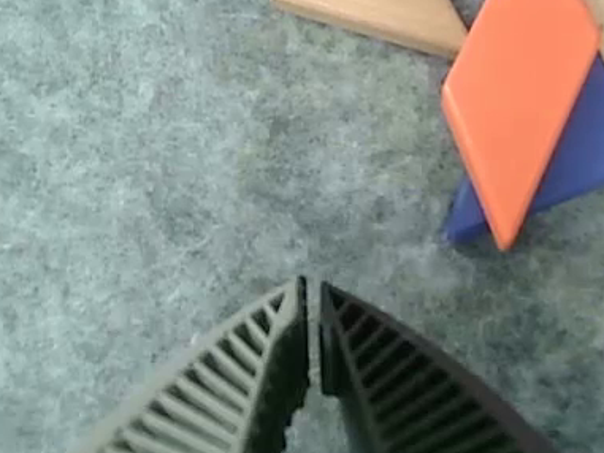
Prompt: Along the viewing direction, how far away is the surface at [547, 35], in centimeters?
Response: around 12.2cm

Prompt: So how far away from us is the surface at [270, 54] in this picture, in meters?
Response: around 0.145m

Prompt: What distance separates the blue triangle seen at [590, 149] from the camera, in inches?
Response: around 5.1in

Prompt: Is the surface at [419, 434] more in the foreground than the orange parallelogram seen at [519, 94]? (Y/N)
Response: Y

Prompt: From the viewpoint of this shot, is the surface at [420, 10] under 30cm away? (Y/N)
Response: Y

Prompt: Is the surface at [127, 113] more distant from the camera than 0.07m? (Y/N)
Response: Y

